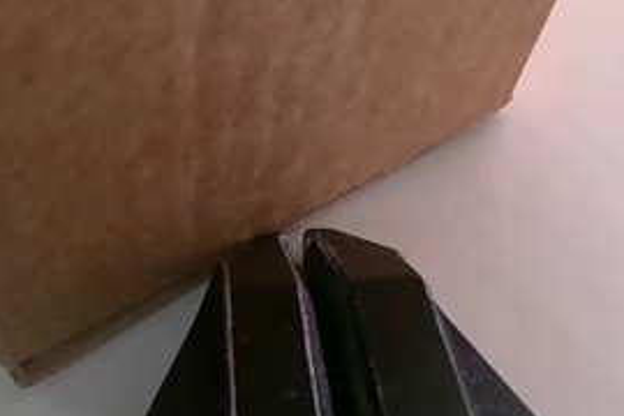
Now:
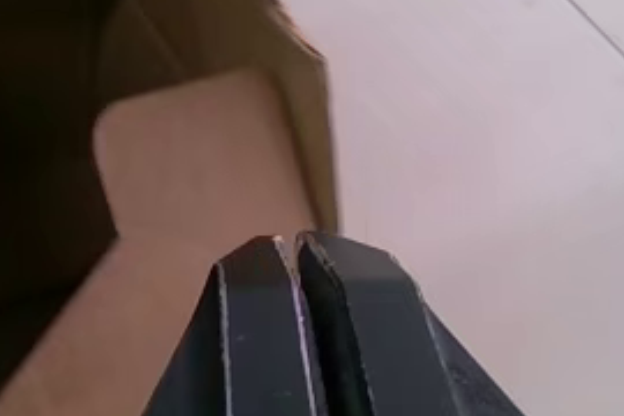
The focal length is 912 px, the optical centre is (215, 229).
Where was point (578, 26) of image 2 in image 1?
out of view
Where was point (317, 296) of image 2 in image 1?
on the gripper
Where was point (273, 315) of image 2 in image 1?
on the gripper
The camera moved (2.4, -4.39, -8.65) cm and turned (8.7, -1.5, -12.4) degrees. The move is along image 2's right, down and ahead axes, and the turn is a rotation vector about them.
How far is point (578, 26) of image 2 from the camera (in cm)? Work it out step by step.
Same point in image 1: out of view, so can't triangulate
Depth: about 29.4 cm
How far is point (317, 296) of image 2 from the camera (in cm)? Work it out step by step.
Same point in image 1: it moves with the camera, so can't triangulate
Depth: about 7.9 cm
